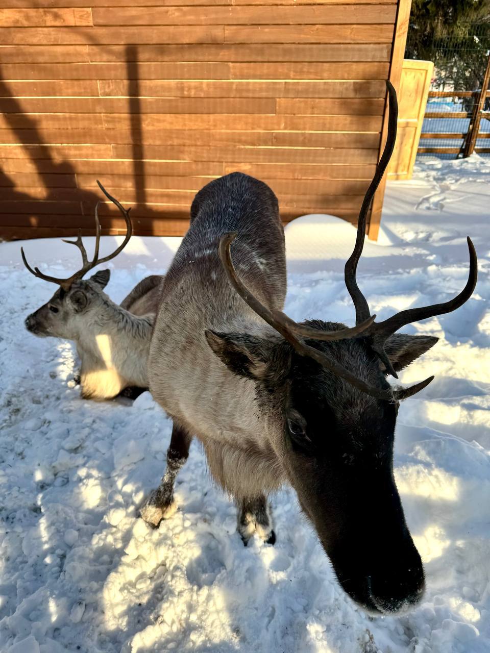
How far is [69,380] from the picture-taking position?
3.45m

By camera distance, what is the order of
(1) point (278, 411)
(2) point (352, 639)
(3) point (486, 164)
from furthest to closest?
(3) point (486, 164)
(2) point (352, 639)
(1) point (278, 411)

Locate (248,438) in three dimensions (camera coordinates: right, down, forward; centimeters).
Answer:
(2, 46, 169)

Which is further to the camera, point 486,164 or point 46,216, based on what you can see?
point 486,164

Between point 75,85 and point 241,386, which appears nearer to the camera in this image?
point 241,386

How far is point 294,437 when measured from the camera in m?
1.33

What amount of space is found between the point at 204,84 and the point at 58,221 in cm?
275

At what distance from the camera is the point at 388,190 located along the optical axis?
8180 millimetres

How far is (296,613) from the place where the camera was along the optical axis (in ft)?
5.93

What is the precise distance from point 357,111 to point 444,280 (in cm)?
241

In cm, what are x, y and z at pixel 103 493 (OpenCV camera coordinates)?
(-80, 95, 233)

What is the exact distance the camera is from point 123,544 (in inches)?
81.3

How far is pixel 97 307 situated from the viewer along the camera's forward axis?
333 centimetres

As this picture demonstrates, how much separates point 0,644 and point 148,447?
118 centimetres

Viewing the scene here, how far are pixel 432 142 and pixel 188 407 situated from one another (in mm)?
13702

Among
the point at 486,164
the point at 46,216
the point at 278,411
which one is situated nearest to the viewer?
the point at 278,411

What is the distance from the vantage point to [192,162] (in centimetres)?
546

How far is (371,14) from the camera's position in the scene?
457 cm

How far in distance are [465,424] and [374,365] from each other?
1548 mm

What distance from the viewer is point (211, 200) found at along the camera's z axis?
3344mm

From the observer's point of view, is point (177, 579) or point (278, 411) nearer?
point (278, 411)

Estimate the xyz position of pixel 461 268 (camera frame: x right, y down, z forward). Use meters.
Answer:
(2.36, -0.64, 4.49)

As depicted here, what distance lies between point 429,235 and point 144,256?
3.95 metres
